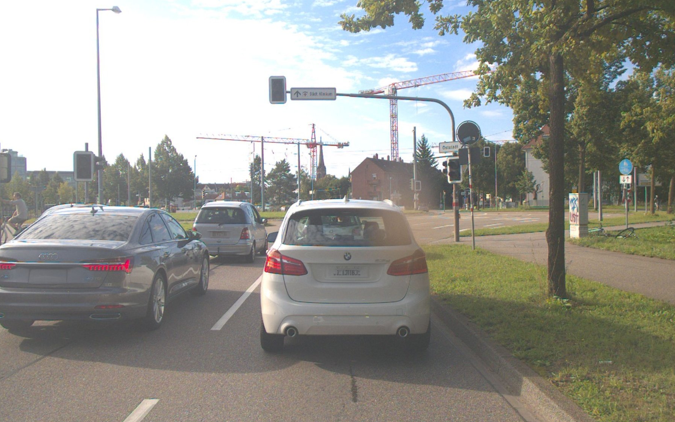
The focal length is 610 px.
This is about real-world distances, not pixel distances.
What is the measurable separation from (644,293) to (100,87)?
79.0 feet

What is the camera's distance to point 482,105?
31.6ft

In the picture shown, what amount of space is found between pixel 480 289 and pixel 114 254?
17.9 feet

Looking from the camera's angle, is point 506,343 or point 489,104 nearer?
point 506,343

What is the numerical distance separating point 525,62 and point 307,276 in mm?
5912

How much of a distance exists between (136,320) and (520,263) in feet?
29.5

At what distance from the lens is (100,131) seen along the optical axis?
2656 cm

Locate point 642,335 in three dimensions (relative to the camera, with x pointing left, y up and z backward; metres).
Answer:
(-3.09, -1.20, -6.19)

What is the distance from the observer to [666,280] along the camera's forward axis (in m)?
10.1

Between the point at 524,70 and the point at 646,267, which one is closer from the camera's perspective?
the point at 524,70

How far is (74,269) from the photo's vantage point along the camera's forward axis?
652 centimetres

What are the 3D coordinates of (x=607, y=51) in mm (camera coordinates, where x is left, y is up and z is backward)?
(-4299, 2426, -9682)

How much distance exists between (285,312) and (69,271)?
251 cm

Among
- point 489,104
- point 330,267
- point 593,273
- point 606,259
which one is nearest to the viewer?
point 330,267

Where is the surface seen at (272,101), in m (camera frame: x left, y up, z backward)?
(2.45, 3.97, -23.12)

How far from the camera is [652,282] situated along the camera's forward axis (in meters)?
10.0

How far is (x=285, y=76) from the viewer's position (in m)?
23.1

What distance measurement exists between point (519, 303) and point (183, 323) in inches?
174

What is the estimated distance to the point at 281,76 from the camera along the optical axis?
75.5ft

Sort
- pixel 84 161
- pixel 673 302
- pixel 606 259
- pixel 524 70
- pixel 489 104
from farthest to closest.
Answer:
pixel 84 161 → pixel 606 259 → pixel 489 104 → pixel 524 70 → pixel 673 302

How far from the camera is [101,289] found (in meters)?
6.44

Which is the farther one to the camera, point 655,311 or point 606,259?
point 606,259

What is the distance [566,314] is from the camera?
7.39 metres
